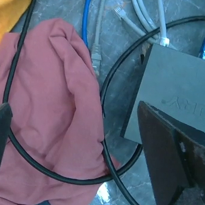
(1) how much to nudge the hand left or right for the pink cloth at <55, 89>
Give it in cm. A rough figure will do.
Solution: It comes to 2 centimeters to the left.
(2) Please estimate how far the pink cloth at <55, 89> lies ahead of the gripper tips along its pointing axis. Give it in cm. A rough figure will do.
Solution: Approx. 8 centimeters.
